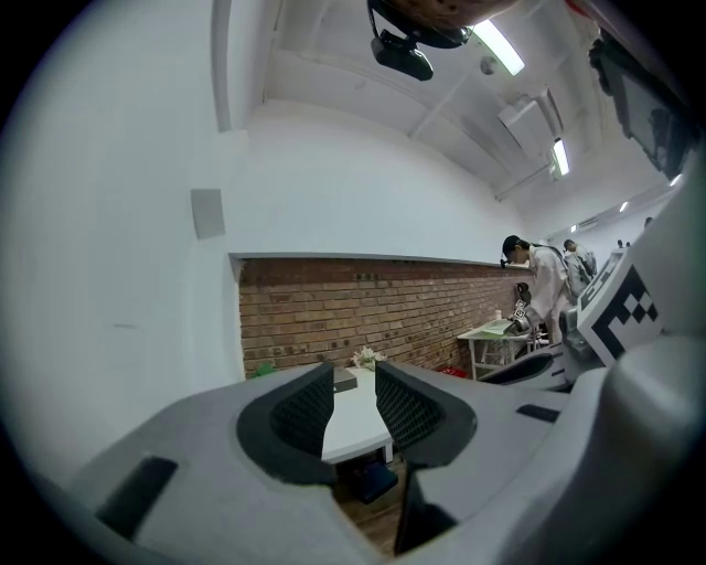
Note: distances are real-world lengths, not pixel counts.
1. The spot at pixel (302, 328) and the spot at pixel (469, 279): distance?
1755 millimeters
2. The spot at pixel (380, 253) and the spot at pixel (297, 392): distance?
1025 millimeters
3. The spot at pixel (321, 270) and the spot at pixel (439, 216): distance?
1219 millimeters
